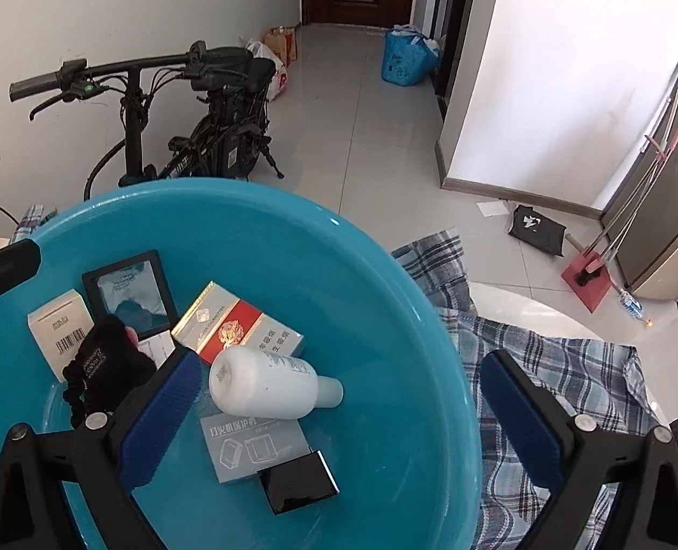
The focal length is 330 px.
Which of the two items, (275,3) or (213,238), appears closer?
(213,238)

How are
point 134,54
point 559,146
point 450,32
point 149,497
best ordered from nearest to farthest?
point 149,497
point 134,54
point 559,146
point 450,32

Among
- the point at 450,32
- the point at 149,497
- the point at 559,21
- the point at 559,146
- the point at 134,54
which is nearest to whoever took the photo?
the point at 149,497

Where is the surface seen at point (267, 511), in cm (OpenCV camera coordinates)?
(-4.6, 15.7, 17.3)

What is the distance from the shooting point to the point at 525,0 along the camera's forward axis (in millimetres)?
675

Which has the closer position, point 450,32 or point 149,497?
point 149,497

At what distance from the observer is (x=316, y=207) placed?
217 millimetres

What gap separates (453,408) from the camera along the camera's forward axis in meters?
0.138

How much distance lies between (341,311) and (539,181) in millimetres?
1546

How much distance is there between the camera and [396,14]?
272.9cm

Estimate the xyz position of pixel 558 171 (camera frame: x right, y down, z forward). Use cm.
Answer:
(103.4, -47.0, 124.7)

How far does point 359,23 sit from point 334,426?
3936 mm

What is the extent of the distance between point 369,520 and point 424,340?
10.5 cm

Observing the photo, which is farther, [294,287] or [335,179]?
[335,179]

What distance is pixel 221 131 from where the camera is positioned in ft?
3.106

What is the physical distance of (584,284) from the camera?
44.15 inches

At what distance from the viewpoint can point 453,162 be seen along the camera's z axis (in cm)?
133.9

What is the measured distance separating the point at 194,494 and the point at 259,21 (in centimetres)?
268.6

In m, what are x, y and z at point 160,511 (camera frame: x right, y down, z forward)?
(-0.125, 0.169, 0.163)

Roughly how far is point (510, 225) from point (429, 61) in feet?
4.556

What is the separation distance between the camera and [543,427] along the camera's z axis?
6.4 cm

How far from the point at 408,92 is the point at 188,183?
221.4 cm

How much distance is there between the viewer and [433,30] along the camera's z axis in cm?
208.4
